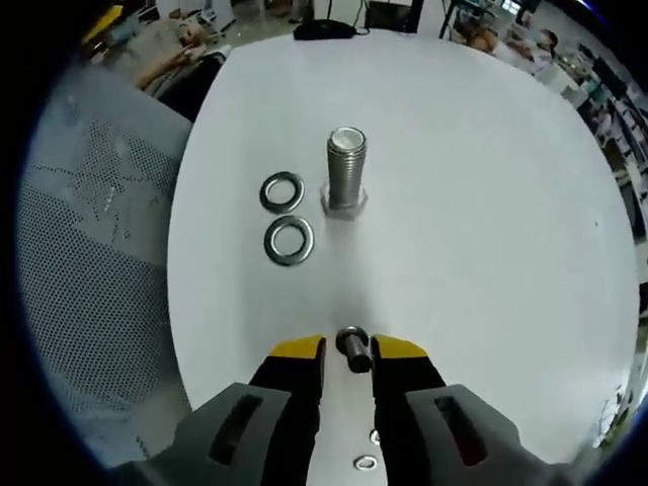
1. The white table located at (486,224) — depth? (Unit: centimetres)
Its depth is about 16.1 centimetres.
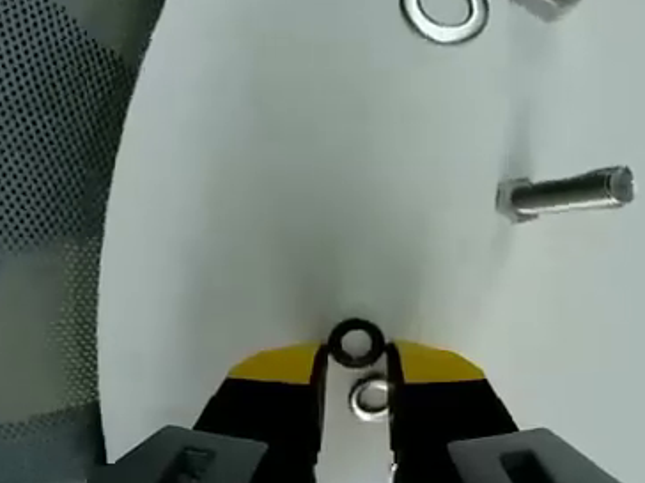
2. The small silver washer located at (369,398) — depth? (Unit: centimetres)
Its depth is about 13.6 centimetres.
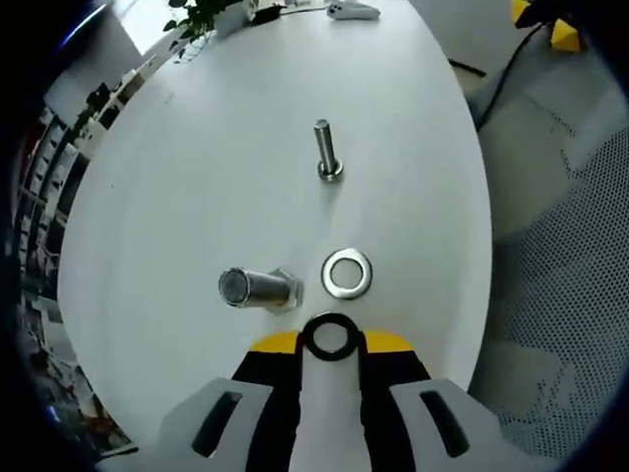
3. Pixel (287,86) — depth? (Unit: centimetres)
Its depth is about 23.7 centimetres.
